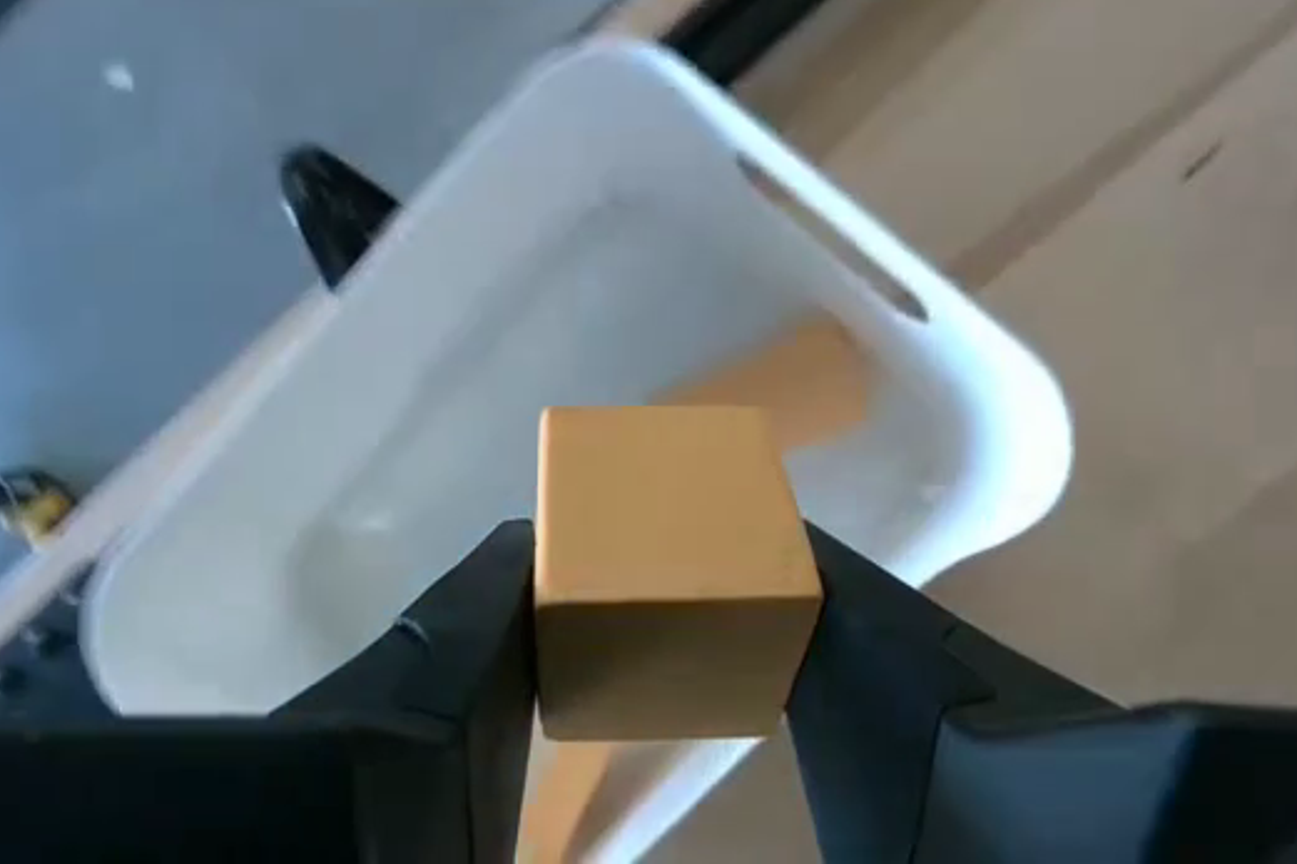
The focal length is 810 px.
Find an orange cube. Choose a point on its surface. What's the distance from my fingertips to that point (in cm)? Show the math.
Where the fingertips would meet: pixel (657, 564), depth ~ 11.0 cm
Orange cube: pixel (675, 568), depth ~ 8.6 cm
Ahead = object depth - fingertip depth = 8.6 - 11.0 = -2.4 cm
Right of the fingertips ~ 0.0 cm
Down from the fingertips ~ -0.4 cm
Straight-line distance = sqrt(ahead**2 + right**2 + down**2) = sqrt((-2.4)**2 + 0.0**2 + (-0.4)**2) = 2.4 cm
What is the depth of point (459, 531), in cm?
26.0
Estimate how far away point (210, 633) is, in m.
0.23
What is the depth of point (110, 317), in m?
1.32
